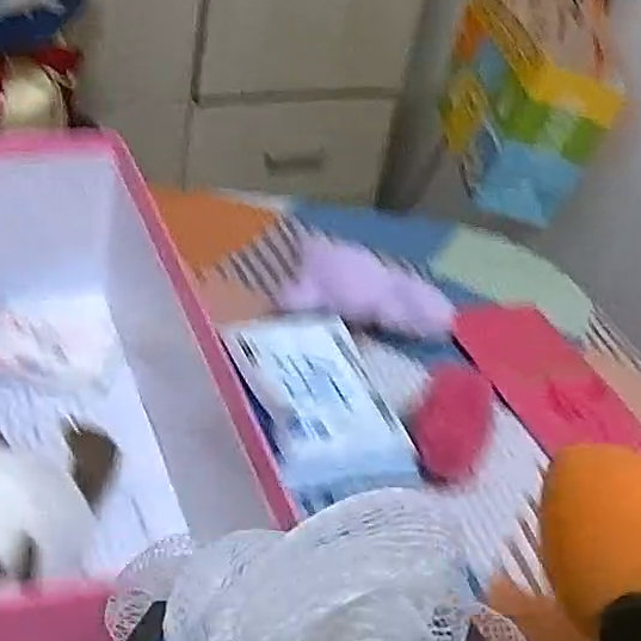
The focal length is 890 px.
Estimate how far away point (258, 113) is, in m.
1.233
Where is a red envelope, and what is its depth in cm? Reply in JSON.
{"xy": [564, 390], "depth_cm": 54.5}
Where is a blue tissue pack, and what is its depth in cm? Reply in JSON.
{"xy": [331, 408], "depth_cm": 45.8}
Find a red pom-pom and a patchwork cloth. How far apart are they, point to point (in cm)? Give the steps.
Red pom-pom: at (456, 420), depth ≈ 44.4 cm
Patchwork cloth: at (253, 241), depth ≈ 63.0 cm
Offset across the image ≈ 16.8 cm
Depth offset = 63.0 - 44.4 = 18.6 cm
Total distance = sqrt(offset across the image^2 + depth offset^2) = sqrt(16.8^2 + 18.6^2) = 25.1 cm
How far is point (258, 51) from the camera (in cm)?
116.3
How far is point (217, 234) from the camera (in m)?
0.628
